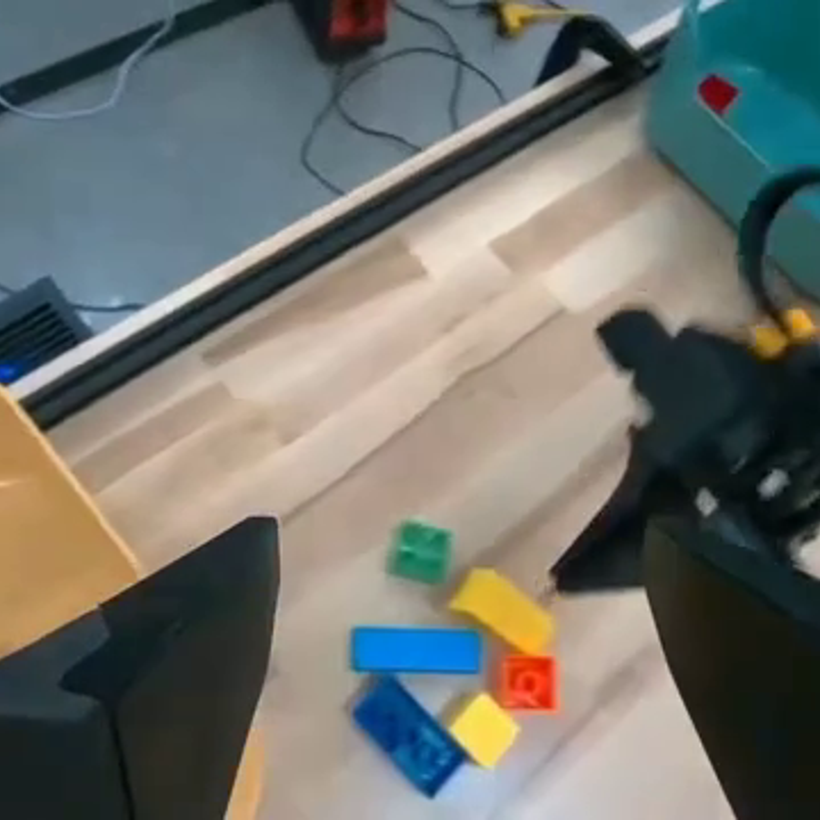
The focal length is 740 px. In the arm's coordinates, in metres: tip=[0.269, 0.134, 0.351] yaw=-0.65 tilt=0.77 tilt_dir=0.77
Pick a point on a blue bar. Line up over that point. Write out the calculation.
Blue bar: at (440, 650)
Going straight down, the gripper lands at: (333, 690)
Gap right in the picture ≈ 0.063 m
Gap up in the picture ≈ 0.021 m
Picture right, in the arm's axes = (cos(yaw), sin(yaw)) = (cos(-0.65), sin(-0.65)) = (0.796, -0.605)
Picture up, in the arm's axes = (-sin(yaw), cos(yaw)) = (0.605, 0.796)
Move = gap right × picture right + gap up × picture up = 0.063 × (0.796, -0.605) + 0.021 × (0.605, 0.796) = (0.063, -0.021) m
New position = tip + move = (0.269, 0.134) + (0.063, -0.021) = (0.332, 0.113) m
Distance to move = √(0.063² + (-0.021)²) = 0.066 m
Lined up to begin with (within 0.02 m)? 0.066 ≥ 0.02, so no
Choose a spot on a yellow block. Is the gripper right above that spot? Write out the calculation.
Yellow block: at (490, 600)
Going straight down, the gripper lands at: (333, 690)
Gap right in the picture ≈ 0.093 m
Gap up in the picture ≈ 0.051 m
Picture right, in the arm's axes = (cos(yaw), sin(yaw)) = (cos(-0.65), sin(-0.65)) = (0.796, -0.605)
Picture up, in the arm's axes = (-sin(yaw), cos(yaw)) = (0.605, 0.796)
Move = gap right × picture right + gap up × picture up = 0.093 × (0.796, -0.605) + 0.051 × (0.605, 0.796) = (0.105, -0.016) m
New position = tip + move = (0.269, 0.134) + (0.105, -0.016) = (0.374, 0.118) m
Distance to move = √(0.105² + (-0.016)²) = 0.106 m
Lined up (within 0.02 m)? 0.106 ≥ 0.02, so no
